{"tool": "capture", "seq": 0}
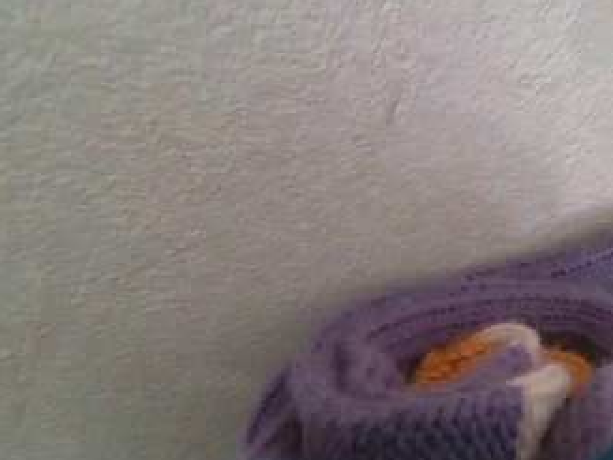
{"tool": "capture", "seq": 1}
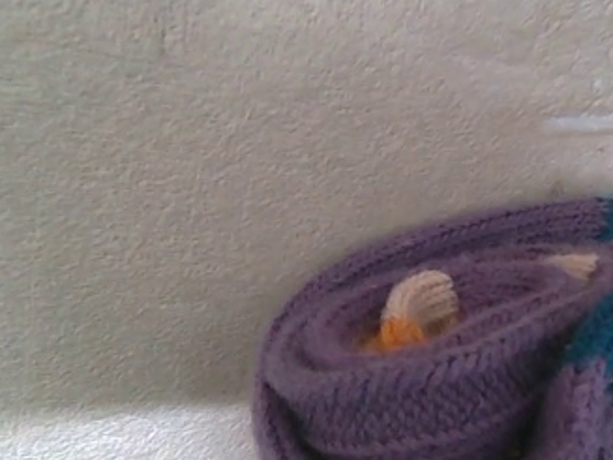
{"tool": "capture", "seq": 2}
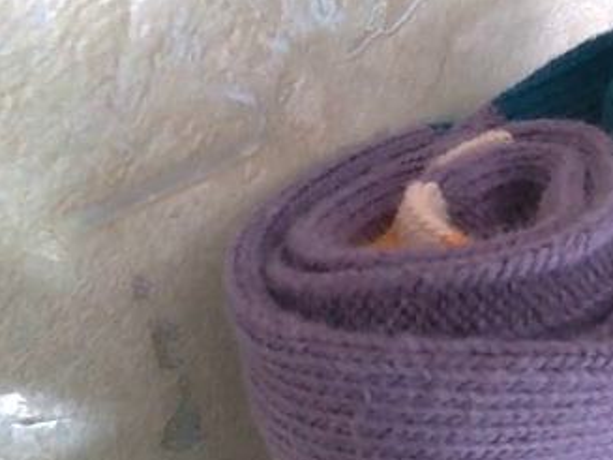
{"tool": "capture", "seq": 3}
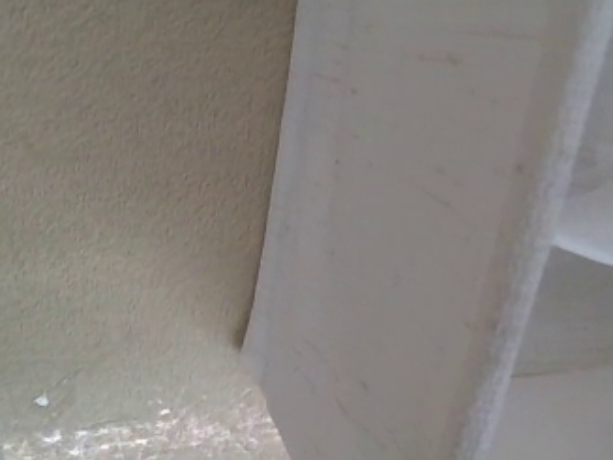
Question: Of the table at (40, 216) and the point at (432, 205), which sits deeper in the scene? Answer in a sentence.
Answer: Given the table at (40, 216) and the point at (432, 205), the farther one from the lens is the table at (40, 216).

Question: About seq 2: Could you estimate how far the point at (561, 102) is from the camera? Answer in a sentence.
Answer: Seen from the camera, the point at (561, 102) lies at a depth of 10 cm.

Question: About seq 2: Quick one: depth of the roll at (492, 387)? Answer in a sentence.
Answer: Seen from the camera, the roll at (492, 387) lies at a depth of 6 cm.

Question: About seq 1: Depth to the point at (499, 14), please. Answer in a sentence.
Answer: The camera sees the point at (499, 14) at a depth of 9 cm.

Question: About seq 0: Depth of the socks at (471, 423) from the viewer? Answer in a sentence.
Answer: The depth at the socks at (471, 423) is 7 cm.

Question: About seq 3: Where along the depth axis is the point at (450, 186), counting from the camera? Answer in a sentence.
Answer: The estimated depth of the point at (450, 186) from the camera is 8 cm.

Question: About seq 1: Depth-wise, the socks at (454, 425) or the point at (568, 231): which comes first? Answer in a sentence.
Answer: Of the socks at (454, 425) and the point at (568, 231), the one in front from the camera's view is the socks at (454, 425).

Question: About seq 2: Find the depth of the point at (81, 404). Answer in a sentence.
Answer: The range from the camera to the point at (81, 404) is 9 cm.

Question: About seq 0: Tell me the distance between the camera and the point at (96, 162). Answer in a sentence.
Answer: From the lens, the point at (96, 162) is about 8 cm away.

